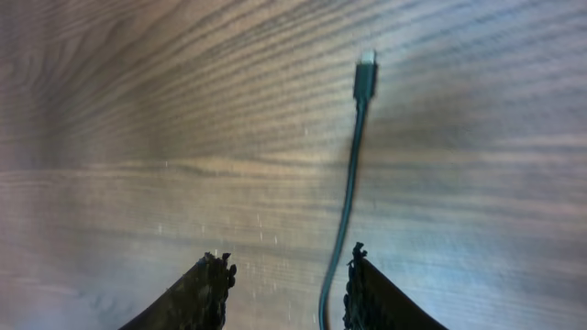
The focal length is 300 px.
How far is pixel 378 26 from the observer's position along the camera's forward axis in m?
0.16

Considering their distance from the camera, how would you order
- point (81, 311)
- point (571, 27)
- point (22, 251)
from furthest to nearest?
point (22, 251) > point (81, 311) > point (571, 27)

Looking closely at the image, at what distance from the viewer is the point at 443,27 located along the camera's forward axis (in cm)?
15.2

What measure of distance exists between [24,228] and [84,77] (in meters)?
0.28

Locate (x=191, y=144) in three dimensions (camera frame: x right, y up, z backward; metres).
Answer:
(-0.081, 0.016, -0.242)

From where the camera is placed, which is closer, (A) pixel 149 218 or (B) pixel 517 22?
(B) pixel 517 22

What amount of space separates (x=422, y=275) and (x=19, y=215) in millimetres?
504

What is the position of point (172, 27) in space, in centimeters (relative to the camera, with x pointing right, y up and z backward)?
(-8.9, 10.3, -22.2)

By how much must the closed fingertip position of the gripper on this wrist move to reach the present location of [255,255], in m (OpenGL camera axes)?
(-0.029, -0.040, -0.147)

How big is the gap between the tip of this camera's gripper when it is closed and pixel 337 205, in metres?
0.11

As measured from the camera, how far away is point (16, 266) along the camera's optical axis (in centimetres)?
44.9

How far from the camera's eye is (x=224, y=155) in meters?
0.23

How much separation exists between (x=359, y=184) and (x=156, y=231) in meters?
0.20

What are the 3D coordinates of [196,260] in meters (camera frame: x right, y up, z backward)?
(-0.087, -0.089, -0.273)

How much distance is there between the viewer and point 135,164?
0.28m

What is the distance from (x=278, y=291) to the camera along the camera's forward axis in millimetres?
240

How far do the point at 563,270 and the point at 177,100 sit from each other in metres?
0.27

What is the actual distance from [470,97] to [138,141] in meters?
0.26

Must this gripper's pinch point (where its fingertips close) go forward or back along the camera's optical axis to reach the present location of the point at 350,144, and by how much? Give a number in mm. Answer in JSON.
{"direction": "forward", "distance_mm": 92}

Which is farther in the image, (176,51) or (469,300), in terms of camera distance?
(176,51)

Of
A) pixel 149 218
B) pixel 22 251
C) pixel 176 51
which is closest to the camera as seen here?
pixel 176 51

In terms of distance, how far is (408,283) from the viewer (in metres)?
0.19

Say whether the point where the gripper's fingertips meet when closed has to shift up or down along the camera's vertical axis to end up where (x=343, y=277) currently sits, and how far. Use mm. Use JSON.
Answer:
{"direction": "down", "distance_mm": 46}

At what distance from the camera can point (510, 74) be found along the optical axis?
0.475 ft

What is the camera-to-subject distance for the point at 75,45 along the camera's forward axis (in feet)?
0.90

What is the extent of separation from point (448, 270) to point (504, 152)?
7.7cm
